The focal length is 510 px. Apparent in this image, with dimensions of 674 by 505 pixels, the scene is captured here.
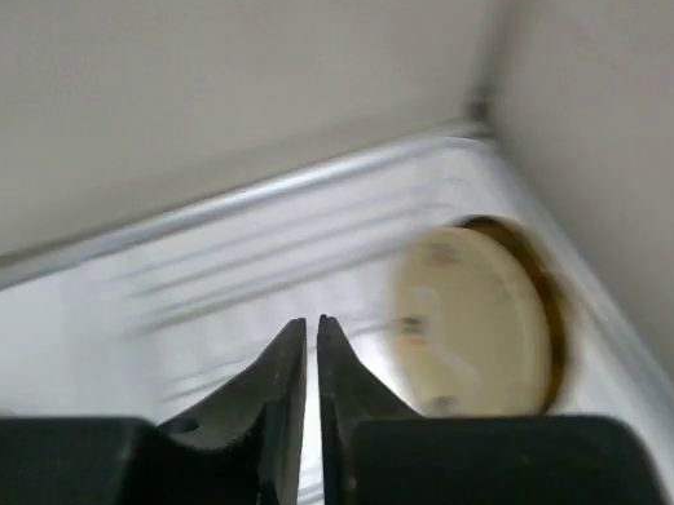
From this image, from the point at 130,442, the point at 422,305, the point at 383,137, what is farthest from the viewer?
the point at 383,137

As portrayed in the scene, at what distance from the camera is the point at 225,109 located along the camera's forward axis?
0.449 meters

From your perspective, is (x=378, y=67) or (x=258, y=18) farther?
(x=378, y=67)

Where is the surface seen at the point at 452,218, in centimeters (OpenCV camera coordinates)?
(11.4, -3.3, 50.9)

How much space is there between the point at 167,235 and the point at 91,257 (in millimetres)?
74

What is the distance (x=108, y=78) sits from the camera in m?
0.383

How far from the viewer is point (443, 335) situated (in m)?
0.387

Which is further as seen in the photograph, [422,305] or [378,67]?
[378,67]

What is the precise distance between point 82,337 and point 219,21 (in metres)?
0.285

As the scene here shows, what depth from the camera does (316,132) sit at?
51.5 cm

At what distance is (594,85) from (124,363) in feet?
1.542

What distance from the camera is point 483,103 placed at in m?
0.576

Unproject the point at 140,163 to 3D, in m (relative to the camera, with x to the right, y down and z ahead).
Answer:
(-0.178, -0.081, 0.461)

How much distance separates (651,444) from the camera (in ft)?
1.297

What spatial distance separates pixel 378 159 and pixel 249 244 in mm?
170

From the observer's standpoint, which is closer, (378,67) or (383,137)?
(378,67)

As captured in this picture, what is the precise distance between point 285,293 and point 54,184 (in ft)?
0.732

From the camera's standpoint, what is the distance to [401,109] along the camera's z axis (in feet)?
1.748

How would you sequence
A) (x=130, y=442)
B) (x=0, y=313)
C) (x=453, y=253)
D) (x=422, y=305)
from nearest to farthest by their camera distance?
(x=130, y=442) → (x=453, y=253) → (x=422, y=305) → (x=0, y=313)

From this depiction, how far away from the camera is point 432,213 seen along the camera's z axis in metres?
0.513

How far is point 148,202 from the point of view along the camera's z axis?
0.504 metres

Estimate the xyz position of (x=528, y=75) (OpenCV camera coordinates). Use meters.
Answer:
(0.196, -0.181, 0.527)

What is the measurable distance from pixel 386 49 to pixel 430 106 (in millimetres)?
103
